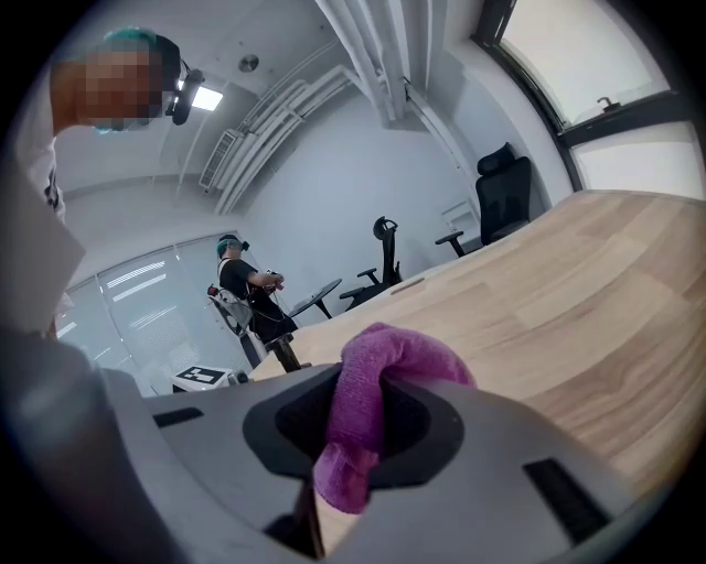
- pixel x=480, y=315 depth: 0.21 meters.
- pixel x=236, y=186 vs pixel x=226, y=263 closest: Pixel x=226, y=263.
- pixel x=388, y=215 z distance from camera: 1.92 meters.
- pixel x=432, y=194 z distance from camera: 1.68 meters.
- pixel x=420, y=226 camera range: 1.85 meters.
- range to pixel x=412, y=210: 1.82 meters.
